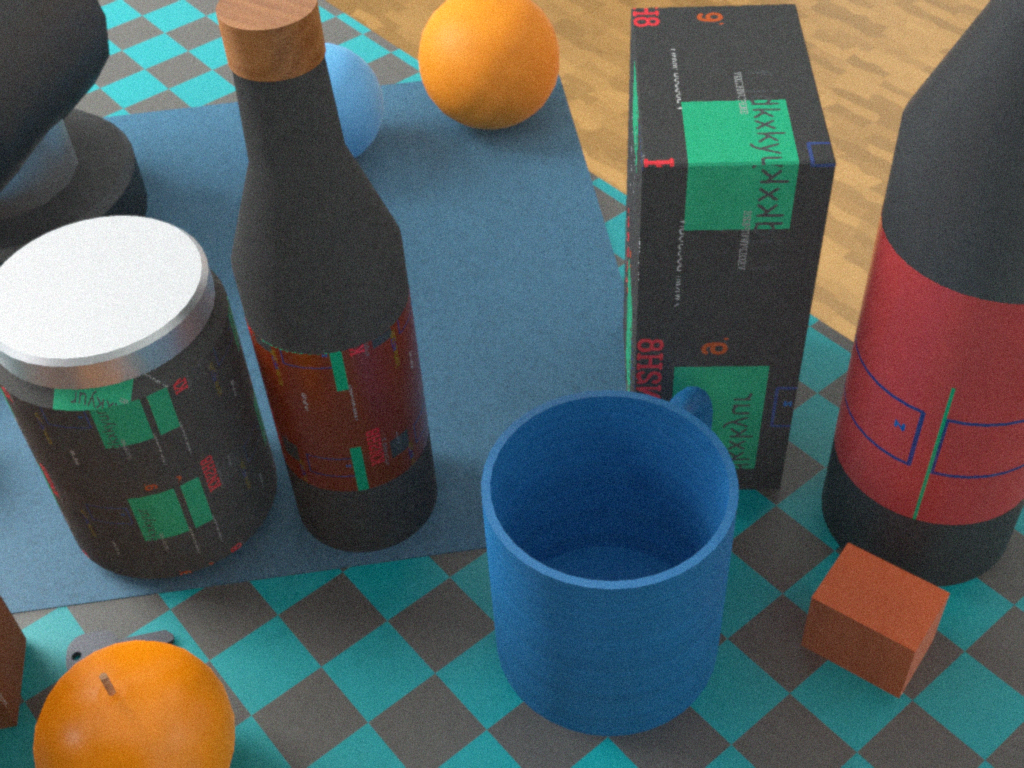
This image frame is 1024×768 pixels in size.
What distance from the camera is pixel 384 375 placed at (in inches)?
17.57

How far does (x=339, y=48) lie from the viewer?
668mm

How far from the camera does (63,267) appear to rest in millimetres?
450

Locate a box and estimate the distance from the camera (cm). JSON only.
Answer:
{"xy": [724, 218], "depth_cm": 41.9}

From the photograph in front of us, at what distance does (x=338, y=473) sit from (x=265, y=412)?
0.11 metres

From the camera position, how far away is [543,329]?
598mm

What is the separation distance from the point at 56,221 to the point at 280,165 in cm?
27.8

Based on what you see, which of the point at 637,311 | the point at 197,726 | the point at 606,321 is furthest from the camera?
the point at 606,321

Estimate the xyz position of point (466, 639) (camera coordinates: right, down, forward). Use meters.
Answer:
(-0.018, 0.099, 0.480)

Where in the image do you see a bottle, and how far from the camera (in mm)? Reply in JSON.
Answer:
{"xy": [324, 291], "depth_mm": 410}

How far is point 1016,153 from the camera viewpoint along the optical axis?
0.35m

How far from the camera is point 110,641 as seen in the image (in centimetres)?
48.3

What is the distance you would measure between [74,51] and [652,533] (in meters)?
0.37

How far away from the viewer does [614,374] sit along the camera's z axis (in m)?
0.57

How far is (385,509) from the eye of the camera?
1.621 ft

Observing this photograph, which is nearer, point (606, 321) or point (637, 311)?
point (637, 311)

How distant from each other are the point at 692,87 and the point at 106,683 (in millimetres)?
281

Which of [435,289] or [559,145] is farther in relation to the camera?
[559,145]

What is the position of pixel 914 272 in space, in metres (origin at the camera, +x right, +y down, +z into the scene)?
(0.128, -0.036, 0.393)
